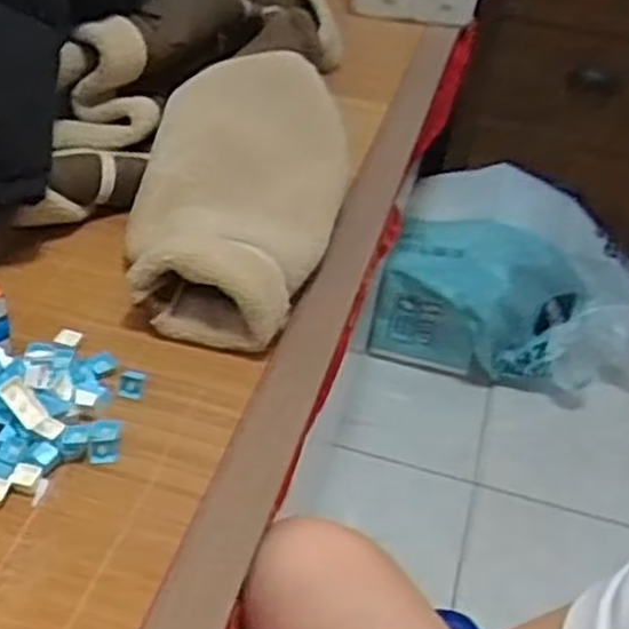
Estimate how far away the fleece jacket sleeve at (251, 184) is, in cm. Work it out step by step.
Edges: (287, 51), (190, 343)
Physical size ≈ 28.8 cm
Size in pixels = √((287 - 190)² + (343 - 51)²) = 308 px
Focal length ≈ 890 px
Distance = focal length × physical size / size in pixels = 890 × 28.8 / 308 = 83.2 cm
